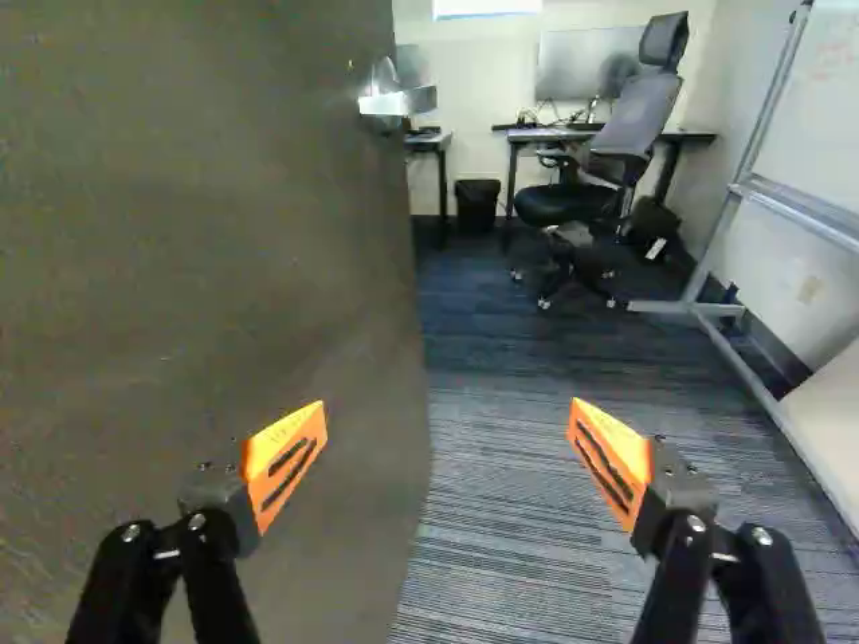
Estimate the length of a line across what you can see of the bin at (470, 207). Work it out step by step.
Actual size ≈ 31.8 cm
Endpoints: (457, 207), (495, 207)
Size in pixels = 495 - 457 = 38 px
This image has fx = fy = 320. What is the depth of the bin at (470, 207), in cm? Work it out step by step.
Depth = focal length · actual size / size in pixels = 320 · 31.8 / 38 = 267.8 cm
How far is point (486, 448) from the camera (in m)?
1.101
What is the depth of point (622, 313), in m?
1.709
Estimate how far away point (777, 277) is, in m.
1.377
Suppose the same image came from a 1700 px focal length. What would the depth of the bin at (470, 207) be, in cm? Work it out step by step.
Depth = focal length · actual size / size in pixels = 1700 · 31.8 / 38 = 1422.6 cm
